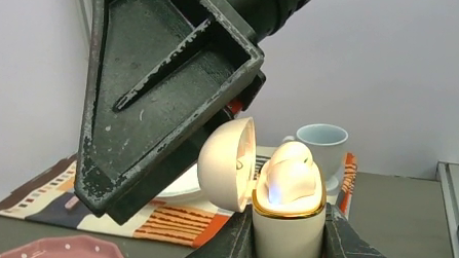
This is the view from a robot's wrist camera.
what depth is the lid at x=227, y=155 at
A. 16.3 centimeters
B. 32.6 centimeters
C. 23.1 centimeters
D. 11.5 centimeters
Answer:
D
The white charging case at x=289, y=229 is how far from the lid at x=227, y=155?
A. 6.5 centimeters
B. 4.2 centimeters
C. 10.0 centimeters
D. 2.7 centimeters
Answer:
D
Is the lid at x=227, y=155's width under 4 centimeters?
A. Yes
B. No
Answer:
A
